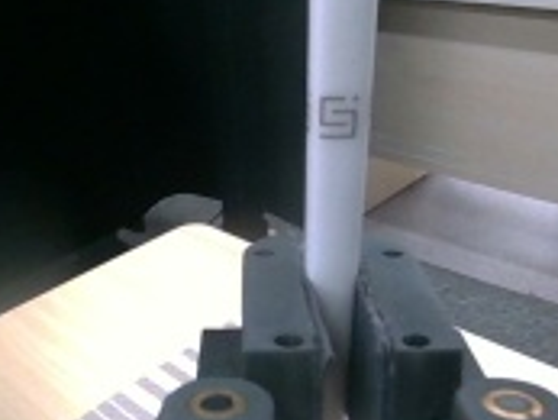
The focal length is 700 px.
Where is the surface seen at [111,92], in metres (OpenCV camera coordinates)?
(-0.387, -0.270, 1.618)

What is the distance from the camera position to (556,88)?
5.001ft

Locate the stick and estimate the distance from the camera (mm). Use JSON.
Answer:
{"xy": [343, 27], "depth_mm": 80}

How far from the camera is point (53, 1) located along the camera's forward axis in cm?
144.5

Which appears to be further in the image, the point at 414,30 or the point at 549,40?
the point at 414,30

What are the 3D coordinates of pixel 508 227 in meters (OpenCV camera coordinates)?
(0.660, 0.053, 2.045)

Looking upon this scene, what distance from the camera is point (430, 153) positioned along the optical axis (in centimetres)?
181.1

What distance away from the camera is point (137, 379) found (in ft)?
1.689

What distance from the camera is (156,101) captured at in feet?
5.663

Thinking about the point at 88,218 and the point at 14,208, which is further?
the point at 88,218

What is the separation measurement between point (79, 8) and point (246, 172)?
562 millimetres

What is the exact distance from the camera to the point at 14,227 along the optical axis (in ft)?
5.030

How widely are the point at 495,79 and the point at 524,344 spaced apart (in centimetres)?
59.7

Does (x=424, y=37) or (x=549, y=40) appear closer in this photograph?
(x=549, y=40)

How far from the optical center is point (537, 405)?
0.070m

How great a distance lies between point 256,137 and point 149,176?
11.67 inches

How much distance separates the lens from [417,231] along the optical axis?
2.063m

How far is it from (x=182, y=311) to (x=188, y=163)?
1319 mm
